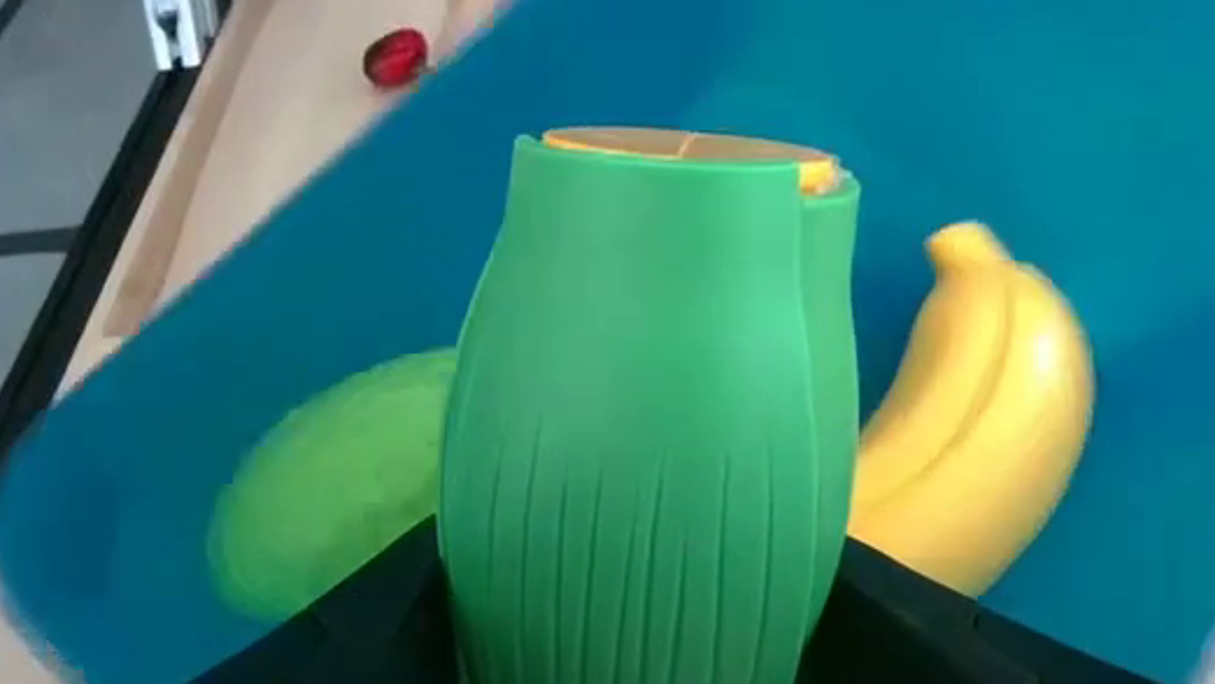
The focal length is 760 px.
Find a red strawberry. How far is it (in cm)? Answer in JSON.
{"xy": [394, 61], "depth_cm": 25.3}
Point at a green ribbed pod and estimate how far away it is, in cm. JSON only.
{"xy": [652, 417], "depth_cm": 6.9}
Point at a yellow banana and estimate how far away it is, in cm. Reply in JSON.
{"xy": [974, 433], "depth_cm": 12.6}
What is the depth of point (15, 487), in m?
0.104
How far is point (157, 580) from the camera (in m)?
0.114
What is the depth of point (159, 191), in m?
0.258
